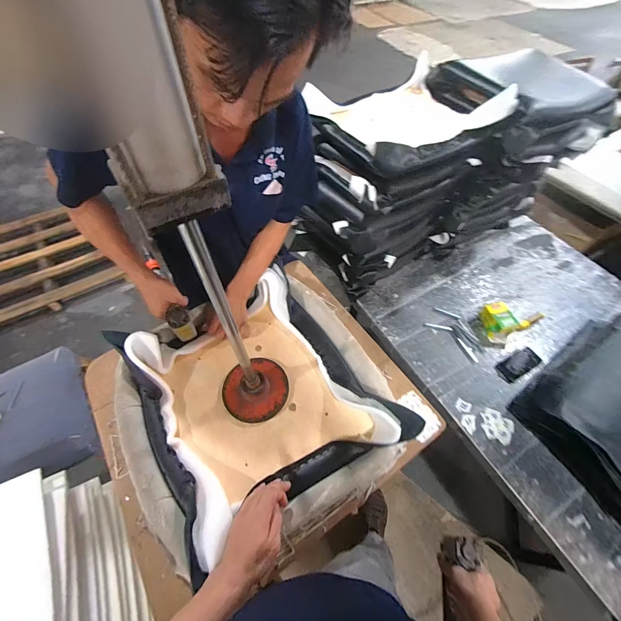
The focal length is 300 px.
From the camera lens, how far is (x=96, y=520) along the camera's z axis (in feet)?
2.790

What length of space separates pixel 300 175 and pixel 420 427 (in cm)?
57.8

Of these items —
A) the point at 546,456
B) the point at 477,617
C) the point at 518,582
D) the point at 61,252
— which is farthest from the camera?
the point at 61,252

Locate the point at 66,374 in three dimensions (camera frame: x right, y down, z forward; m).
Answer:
(-0.895, 0.235, 1.116)

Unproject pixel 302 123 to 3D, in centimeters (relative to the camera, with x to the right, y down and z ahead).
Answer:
(-1.6, -36.1, 58.9)

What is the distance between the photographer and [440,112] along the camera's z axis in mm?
997

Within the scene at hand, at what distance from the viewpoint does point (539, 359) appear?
3.650 ft

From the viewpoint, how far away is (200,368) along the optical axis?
2.351 feet

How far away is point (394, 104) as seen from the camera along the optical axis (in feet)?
3.409

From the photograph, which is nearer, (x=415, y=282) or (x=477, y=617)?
(x=477, y=617)

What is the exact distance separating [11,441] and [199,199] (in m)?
1.269

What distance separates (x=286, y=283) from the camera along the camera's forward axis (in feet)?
2.689

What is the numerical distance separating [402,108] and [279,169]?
26.72 inches

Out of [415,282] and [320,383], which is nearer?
[320,383]

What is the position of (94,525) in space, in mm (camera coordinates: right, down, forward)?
(-596, 595, 842)

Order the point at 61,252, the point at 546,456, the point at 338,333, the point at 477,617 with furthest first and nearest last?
1. the point at 61,252
2. the point at 546,456
3. the point at 338,333
4. the point at 477,617

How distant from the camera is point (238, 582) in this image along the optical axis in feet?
1.447

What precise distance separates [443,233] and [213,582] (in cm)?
131.4

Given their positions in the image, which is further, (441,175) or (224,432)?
(441,175)

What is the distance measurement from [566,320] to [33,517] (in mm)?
1756

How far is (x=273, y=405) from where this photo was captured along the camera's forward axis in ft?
2.187

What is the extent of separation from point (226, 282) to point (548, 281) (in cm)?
136.1

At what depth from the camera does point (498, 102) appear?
0.916 m
